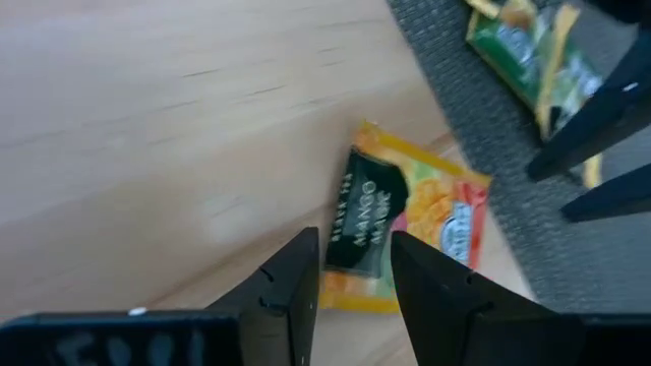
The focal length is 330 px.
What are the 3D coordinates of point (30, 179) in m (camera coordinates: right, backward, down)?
(-0.070, -0.076, -0.002)

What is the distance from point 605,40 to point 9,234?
1.035ft

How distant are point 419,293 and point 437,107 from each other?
88 millimetres

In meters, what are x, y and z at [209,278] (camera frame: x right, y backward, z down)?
(-0.034, -0.094, 0.026)

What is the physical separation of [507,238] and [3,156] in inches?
7.20

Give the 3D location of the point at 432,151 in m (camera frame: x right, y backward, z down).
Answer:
(0.044, -0.138, -0.014)

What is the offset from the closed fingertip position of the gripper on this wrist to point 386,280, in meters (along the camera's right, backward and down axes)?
(0.010, -0.008, 0.014)

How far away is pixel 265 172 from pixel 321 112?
0.03m

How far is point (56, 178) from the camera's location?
0.258ft

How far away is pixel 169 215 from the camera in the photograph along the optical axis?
0.294ft

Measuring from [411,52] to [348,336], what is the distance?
0.370ft

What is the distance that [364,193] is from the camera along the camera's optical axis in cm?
11.3

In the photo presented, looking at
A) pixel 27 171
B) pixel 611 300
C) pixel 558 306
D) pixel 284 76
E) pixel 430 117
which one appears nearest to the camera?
pixel 27 171

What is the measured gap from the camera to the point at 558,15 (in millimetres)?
183

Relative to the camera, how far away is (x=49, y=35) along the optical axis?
0.261ft

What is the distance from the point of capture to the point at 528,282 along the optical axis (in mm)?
163

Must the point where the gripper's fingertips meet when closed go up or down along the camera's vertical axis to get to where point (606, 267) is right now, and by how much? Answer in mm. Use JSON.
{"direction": "down", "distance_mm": 31}

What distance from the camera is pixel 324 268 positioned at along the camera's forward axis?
0.11 meters

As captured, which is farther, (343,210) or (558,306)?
(558,306)

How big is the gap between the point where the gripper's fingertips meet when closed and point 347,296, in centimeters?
1.8

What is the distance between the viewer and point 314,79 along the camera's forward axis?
0.372 ft

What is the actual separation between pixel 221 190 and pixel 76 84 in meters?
0.04

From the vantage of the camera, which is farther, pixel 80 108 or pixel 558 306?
pixel 558 306

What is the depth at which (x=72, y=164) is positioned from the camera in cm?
8.0

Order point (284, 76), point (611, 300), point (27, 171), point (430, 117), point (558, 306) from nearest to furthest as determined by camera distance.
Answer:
1. point (27, 171)
2. point (284, 76)
3. point (430, 117)
4. point (558, 306)
5. point (611, 300)

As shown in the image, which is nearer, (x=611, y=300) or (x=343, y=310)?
(x=343, y=310)

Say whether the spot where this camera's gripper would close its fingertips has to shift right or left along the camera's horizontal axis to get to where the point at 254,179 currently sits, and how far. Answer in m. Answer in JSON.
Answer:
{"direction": "left", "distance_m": 0.033}
